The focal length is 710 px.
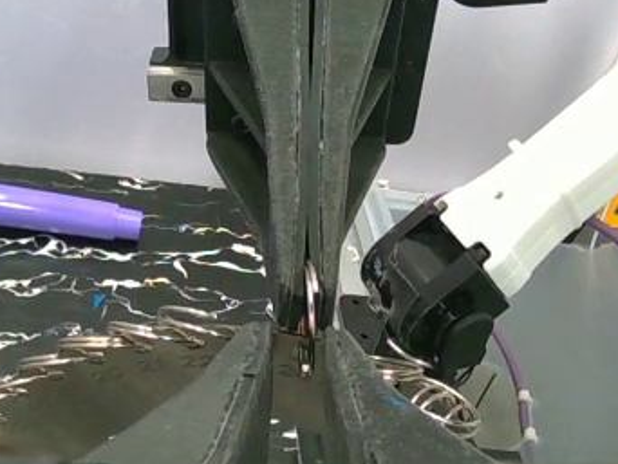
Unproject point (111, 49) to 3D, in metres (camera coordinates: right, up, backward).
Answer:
(-0.176, 0.162, -0.631)

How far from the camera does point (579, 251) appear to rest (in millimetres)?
762

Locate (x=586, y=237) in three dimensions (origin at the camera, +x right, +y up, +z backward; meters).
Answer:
(0.303, -0.006, -0.775)

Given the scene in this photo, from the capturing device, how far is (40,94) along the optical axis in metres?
0.648

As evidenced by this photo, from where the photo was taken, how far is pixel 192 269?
0.597 meters

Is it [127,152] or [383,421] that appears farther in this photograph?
[127,152]

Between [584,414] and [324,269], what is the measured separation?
1.617 feet

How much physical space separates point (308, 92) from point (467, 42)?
1.882ft

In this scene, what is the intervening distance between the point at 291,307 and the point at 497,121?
639 millimetres

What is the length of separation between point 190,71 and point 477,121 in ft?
1.888

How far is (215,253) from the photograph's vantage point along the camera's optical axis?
620 millimetres

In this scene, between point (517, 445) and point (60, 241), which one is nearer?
point (517, 445)

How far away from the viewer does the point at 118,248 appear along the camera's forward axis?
596 millimetres

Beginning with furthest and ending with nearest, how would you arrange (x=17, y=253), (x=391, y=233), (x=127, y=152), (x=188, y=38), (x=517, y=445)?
1. (x=127, y=152)
2. (x=17, y=253)
3. (x=517, y=445)
4. (x=391, y=233)
5. (x=188, y=38)

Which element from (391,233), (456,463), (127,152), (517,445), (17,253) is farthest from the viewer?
(127,152)

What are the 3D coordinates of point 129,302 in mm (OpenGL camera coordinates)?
(-139, -55, -547)

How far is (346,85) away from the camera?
0.150 metres

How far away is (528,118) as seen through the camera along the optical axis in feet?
2.427

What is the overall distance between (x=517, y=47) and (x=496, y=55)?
2.1cm

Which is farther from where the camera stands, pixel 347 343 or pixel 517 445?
pixel 517 445

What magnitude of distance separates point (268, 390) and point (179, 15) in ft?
0.398

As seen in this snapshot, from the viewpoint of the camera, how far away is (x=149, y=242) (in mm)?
611

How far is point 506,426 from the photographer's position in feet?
1.748
